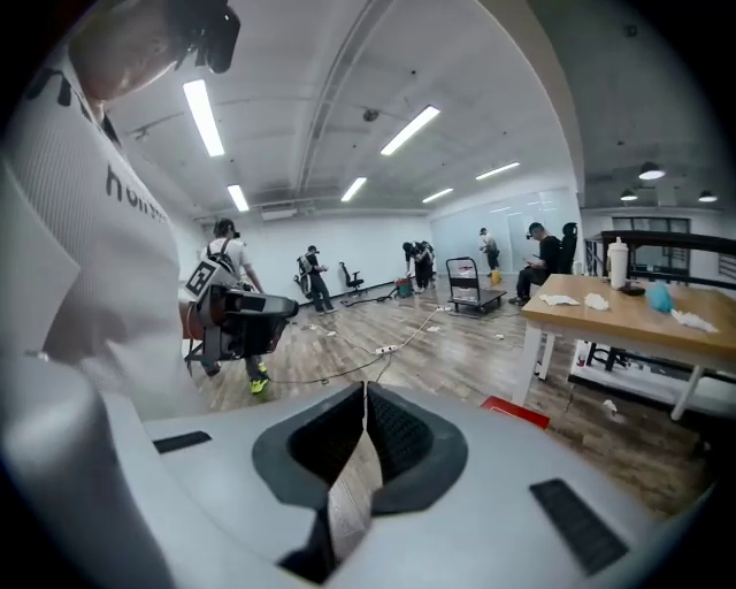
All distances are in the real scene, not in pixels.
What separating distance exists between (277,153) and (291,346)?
11.863ft

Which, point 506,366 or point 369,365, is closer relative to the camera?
point 506,366

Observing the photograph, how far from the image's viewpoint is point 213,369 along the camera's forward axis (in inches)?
69.88

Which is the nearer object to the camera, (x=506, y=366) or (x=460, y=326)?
(x=506, y=366)

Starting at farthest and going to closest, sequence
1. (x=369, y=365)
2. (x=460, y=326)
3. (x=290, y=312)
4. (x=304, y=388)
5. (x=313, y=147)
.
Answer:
(x=313, y=147) > (x=460, y=326) > (x=369, y=365) > (x=304, y=388) > (x=290, y=312)

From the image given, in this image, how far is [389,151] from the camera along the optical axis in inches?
96.20

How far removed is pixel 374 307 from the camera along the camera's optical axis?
3.705 m

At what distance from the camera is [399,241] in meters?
5.863

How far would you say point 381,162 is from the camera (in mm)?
3897

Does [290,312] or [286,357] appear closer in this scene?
[290,312]

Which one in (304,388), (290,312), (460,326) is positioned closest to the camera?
(290,312)

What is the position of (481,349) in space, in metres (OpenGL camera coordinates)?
(1.111, -0.496, -1.489)

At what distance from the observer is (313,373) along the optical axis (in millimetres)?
1678

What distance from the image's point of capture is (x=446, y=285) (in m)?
4.455

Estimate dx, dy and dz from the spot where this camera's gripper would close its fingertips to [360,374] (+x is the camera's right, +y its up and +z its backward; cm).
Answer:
(-5.3, -65.7, -144.3)

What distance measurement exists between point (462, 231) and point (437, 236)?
3.129ft

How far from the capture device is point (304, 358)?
2025 millimetres

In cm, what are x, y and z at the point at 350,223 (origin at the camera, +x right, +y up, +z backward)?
(-54.7, 242.3, -541.3)

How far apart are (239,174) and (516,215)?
276.78 inches

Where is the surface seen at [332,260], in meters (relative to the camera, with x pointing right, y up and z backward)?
(-1.077, 1.188, -5.395)

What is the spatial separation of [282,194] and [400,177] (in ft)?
11.702

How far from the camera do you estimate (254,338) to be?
235mm

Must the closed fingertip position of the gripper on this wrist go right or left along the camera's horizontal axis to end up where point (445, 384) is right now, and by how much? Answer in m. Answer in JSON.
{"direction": "right", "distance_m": 0.603}

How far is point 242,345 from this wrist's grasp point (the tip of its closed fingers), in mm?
222

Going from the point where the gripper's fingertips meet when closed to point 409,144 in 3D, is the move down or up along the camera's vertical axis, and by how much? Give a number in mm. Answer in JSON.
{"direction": "up", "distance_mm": 3615}

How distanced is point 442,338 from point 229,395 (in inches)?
93.79

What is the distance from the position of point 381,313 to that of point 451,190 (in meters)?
4.803
